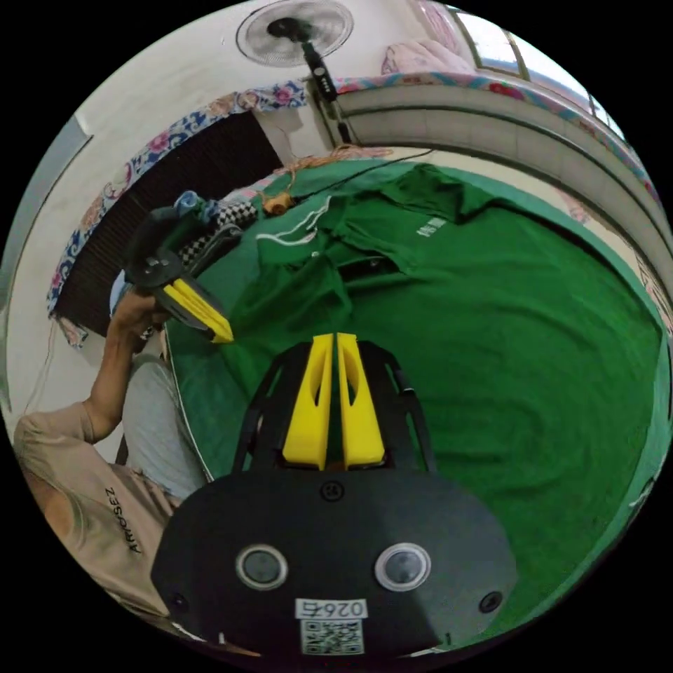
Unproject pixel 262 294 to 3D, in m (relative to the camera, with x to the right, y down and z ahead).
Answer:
(-0.131, -0.082, 0.318)

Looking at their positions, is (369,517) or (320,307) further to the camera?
(320,307)

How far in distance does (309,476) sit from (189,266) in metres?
0.669

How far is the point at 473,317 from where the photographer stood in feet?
0.707

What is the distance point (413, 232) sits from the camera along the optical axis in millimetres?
300

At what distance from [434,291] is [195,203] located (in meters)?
0.610

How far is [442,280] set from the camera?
0.247 meters

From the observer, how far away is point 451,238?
0.900 feet

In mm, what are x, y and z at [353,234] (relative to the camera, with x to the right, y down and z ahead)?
(26, -193, 325)

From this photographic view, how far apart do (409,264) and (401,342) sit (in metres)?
0.122

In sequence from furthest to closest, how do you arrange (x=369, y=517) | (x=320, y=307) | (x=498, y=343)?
(x=320, y=307)
(x=498, y=343)
(x=369, y=517)

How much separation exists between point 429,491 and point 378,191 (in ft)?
1.648

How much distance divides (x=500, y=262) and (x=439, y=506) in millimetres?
334

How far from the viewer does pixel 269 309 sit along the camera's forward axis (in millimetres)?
290

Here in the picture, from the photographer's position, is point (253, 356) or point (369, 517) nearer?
point (369, 517)

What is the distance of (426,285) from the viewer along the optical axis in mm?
250

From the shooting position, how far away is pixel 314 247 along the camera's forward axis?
34.5cm

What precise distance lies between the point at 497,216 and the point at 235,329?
0.528m

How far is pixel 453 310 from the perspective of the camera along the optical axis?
0.227m

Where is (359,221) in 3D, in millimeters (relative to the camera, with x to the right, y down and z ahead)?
(40, -234, 342)

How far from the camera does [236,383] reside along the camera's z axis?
0.925 ft

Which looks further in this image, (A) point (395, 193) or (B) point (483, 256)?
(A) point (395, 193)

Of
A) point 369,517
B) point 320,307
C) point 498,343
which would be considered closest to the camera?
point 369,517
